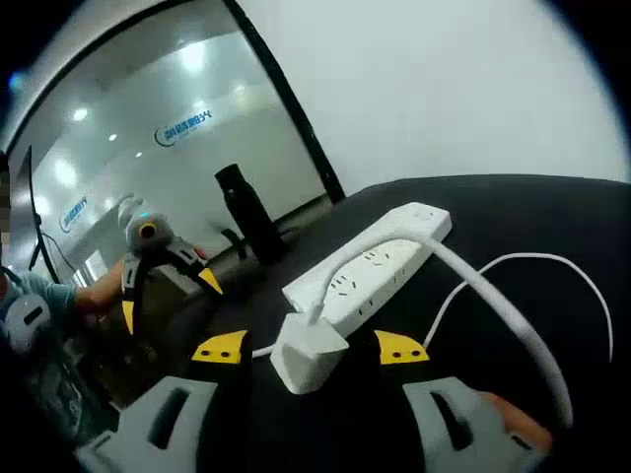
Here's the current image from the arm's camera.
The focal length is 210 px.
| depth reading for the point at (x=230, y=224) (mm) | 736 |
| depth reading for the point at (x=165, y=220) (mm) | 246 |
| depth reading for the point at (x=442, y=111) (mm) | 317 |
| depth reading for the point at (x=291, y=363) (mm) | 91 |
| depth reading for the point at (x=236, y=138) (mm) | 685 |
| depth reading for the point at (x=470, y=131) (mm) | 287 |
